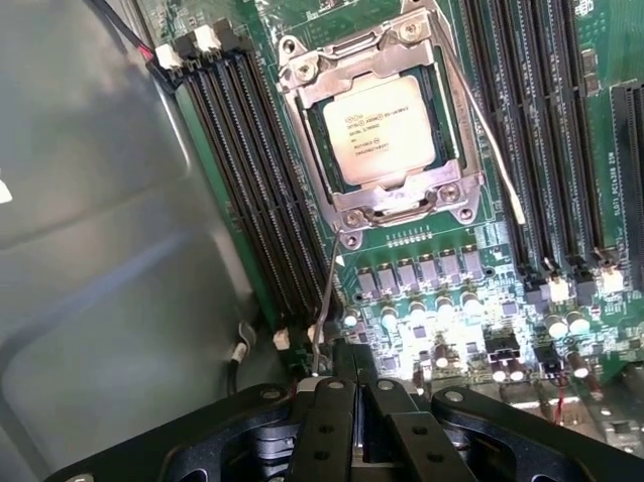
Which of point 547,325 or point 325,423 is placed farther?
point 547,325

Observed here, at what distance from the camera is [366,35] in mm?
163

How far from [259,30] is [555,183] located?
14.5 centimetres

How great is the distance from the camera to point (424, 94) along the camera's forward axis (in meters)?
0.17

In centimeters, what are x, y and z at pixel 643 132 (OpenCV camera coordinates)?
(12.3, -4.1, 15.1)

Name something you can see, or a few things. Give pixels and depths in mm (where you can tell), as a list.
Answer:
- green motherboard (443, 272): 196 mm
- metal-framed socket (302, 75): 173 mm
- cpu (381, 129): 172 mm
- thin wire lever (495, 150)

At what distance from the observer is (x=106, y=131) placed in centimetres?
15.3

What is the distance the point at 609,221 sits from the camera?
17.2 centimetres

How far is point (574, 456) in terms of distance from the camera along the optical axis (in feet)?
0.25

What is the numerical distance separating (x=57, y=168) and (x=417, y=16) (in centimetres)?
14.4

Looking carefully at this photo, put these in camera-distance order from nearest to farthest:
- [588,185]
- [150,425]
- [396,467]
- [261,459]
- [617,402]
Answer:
[396,467]
[261,459]
[150,425]
[588,185]
[617,402]

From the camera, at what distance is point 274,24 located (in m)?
0.17

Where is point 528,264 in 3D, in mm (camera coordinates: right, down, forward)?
(95, 11, 181)

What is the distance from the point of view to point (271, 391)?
0.10 metres

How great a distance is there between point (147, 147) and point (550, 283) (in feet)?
0.61

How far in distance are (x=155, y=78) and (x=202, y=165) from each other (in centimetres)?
4.5

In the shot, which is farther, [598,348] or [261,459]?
[598,348]

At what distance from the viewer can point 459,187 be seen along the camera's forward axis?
175 millimetres
